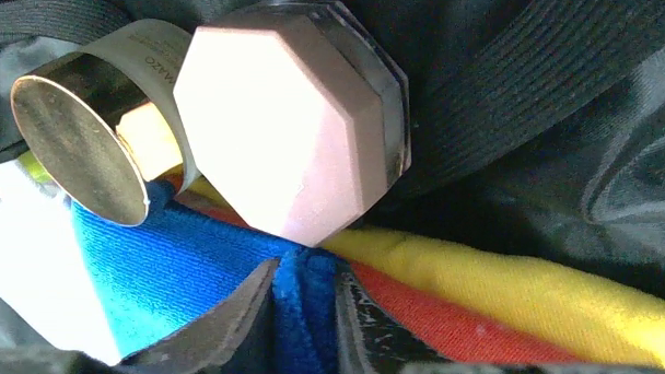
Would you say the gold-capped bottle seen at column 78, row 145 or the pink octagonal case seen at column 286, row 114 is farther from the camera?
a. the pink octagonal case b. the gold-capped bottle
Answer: b
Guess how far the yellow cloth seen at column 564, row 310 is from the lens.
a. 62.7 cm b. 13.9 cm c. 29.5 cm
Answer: b
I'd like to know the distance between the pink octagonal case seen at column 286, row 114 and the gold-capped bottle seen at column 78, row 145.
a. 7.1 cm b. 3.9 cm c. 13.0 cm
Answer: a
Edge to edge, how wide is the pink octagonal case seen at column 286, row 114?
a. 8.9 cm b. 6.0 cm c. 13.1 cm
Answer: b
